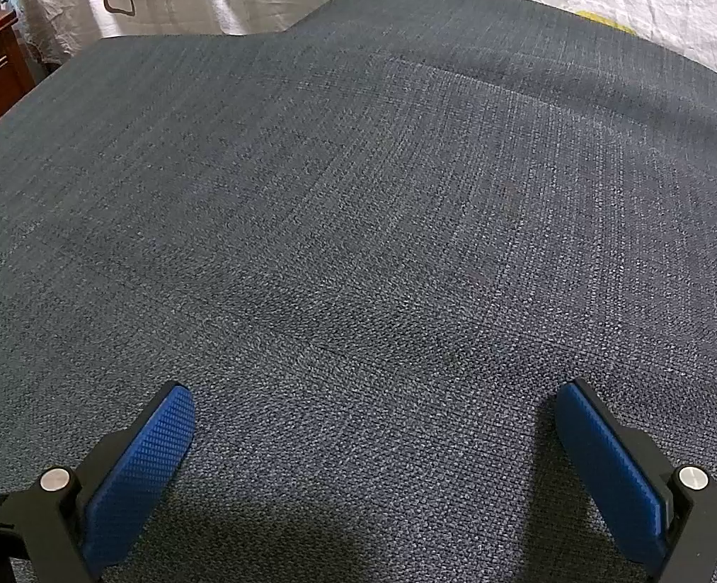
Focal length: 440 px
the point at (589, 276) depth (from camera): 13 centimetres
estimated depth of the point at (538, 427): 11 centimetres
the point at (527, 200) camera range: 15 centimetres
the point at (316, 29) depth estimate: 27 centimetres
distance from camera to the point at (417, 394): 11 centimetres
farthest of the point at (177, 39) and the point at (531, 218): the point at (177, 39)
